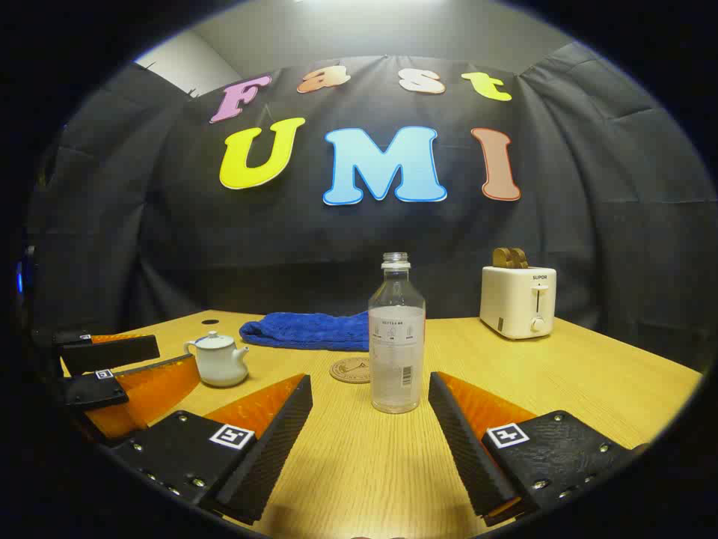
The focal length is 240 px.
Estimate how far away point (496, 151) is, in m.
0.61
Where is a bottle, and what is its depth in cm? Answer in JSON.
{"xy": [396, 302], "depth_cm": 21.6}
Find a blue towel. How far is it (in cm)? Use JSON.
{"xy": [287, 330], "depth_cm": 49.4}
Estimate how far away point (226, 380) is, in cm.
25.8
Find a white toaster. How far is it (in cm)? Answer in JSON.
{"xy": [516, 311], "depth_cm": 40.1}
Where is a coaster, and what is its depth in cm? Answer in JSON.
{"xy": [350, 369], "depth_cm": 35.3}
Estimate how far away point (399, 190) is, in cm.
66.5
